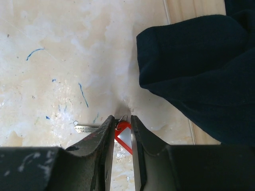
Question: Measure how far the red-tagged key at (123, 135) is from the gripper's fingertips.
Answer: roughly 2.5 cm

